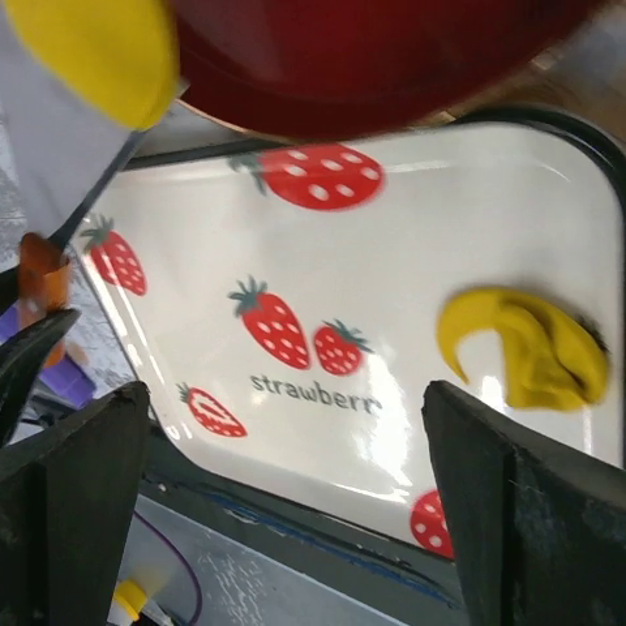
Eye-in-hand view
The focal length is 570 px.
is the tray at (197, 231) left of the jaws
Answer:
Yes
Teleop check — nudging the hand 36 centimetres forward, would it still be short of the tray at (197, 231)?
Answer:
No
